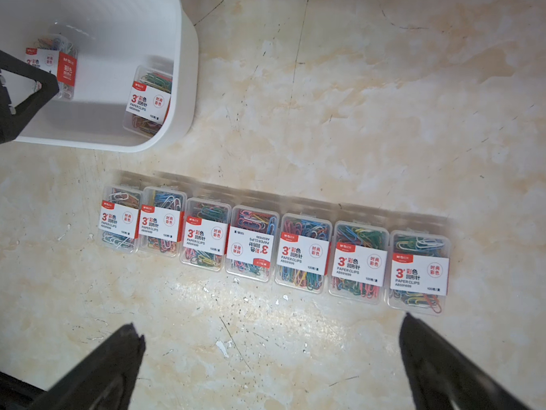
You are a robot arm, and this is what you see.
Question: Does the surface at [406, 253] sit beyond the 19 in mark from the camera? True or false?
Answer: false

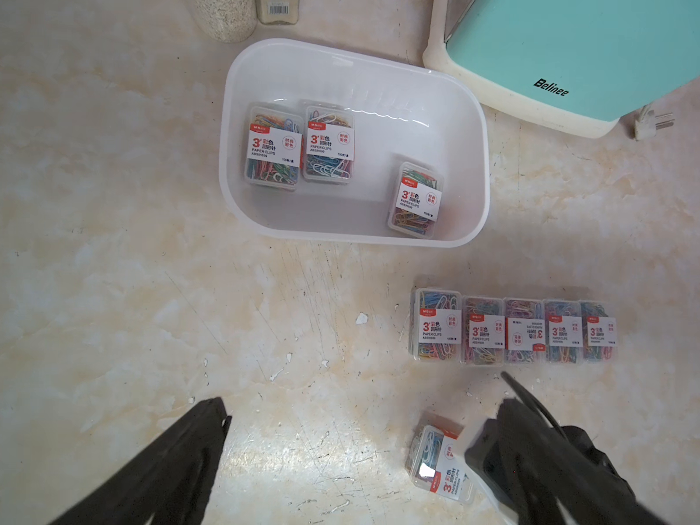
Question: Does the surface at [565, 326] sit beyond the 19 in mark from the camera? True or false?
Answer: false

